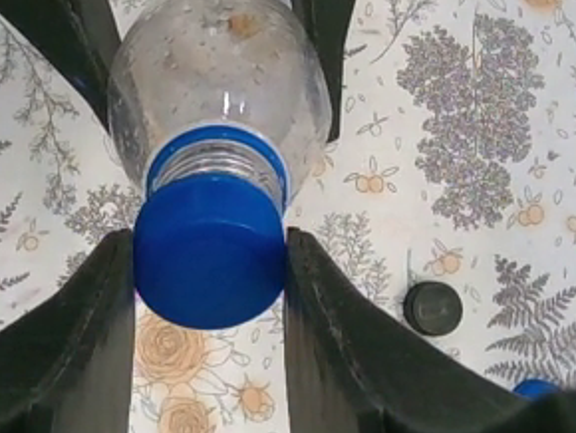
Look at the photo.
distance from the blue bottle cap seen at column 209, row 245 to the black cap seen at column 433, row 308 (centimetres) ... 31.2
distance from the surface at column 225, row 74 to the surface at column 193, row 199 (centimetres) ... 4.3
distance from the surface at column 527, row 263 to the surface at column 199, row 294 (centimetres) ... 34.9
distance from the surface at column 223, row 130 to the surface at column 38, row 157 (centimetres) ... 27.8
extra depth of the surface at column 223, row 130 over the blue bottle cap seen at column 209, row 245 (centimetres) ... 2.2
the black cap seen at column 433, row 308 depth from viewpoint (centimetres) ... 43.7
